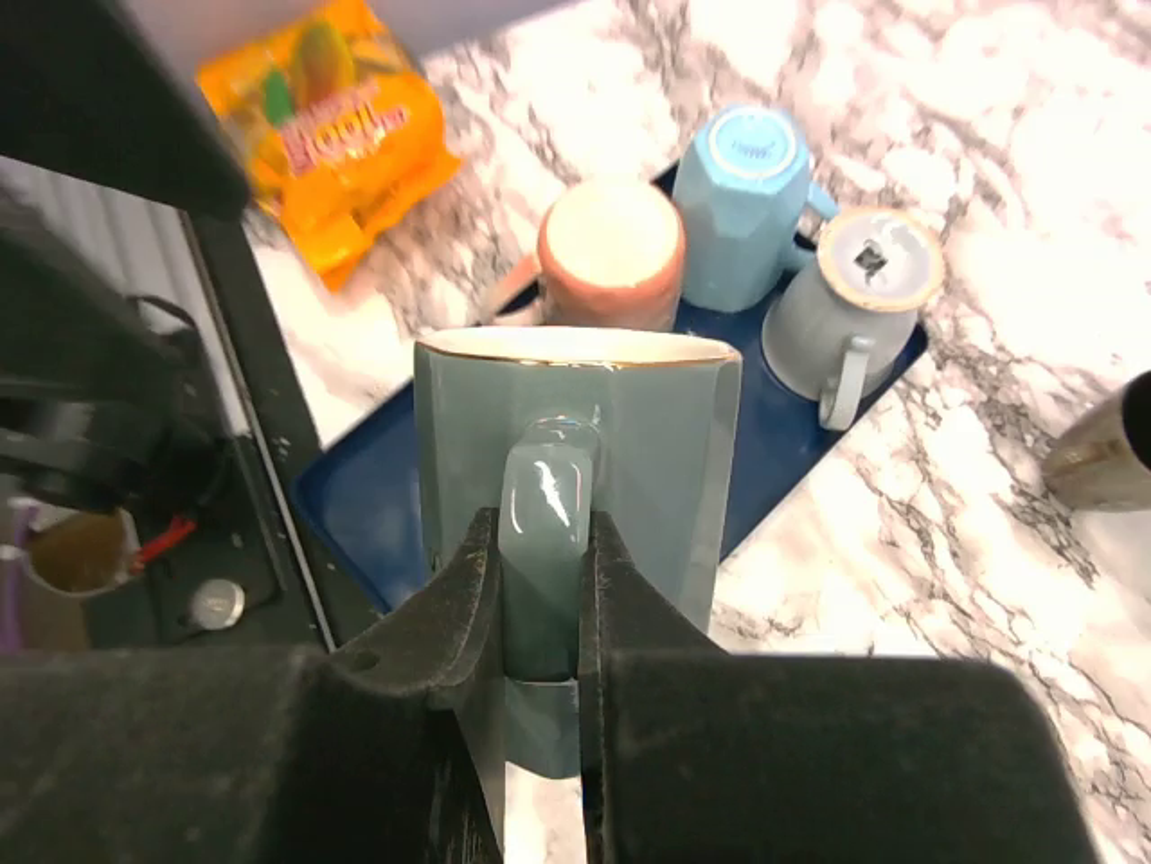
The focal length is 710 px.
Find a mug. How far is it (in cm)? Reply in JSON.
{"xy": [837, 328], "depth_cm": 38.7}
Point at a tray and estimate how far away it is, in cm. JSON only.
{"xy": [356, 495], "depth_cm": 43.2}
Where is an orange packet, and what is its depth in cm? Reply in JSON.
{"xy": [330, 116], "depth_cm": 44.9}
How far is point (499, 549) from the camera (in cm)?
11.9
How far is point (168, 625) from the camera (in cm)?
40.9
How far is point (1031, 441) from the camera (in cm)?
43.2
